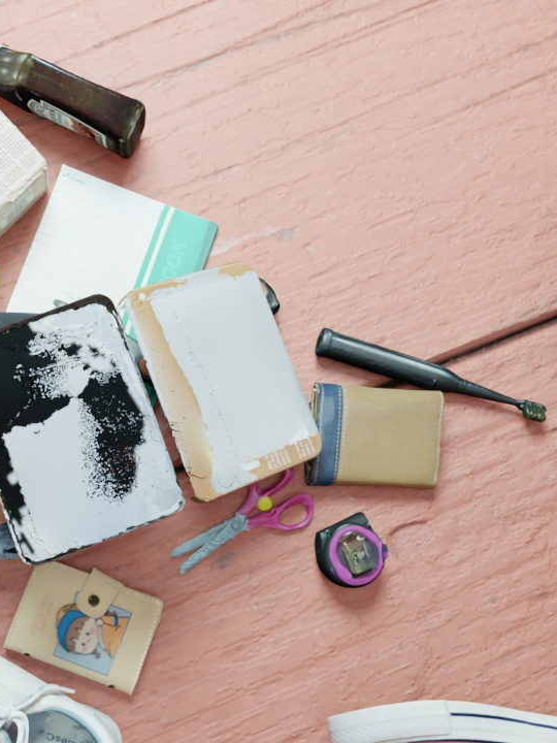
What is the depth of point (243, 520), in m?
0.804
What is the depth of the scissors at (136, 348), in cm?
81.0
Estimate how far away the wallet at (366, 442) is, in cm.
81.7
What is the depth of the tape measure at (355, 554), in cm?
80.3
